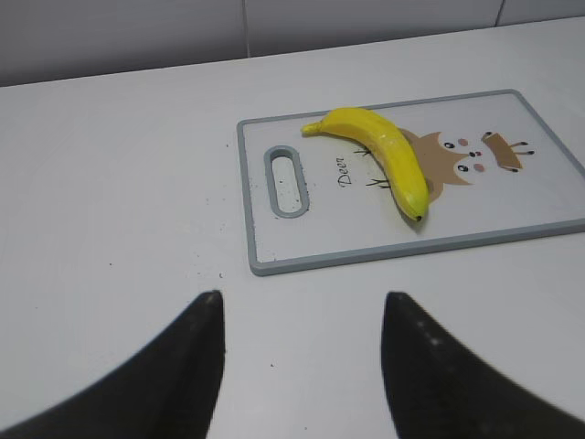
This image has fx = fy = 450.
Can you tell how far pixel column 423, row 284 is from the camera? Reply in plain English. Answer: 40.3 cm or so.
Please tell me the depth of pixel column 55, row 205 as seen from the camera. Reply in plain English. Answer: Roughly 48.0 cm.
Work out which of pixel column 474, row 39 and pixel column 155, row 105 is closer to the camera. Reply in plain English. Answer: That's pixel column 155, row 105.
Give me the range from the camera to pixel column 181, row 308. Reply in plain English. Answer: Depth: 39.3 cm.
From this vantage point, how far off is pixel column 299, row 75? Reply in plain English. Answer: It's about 64.3 cm away.
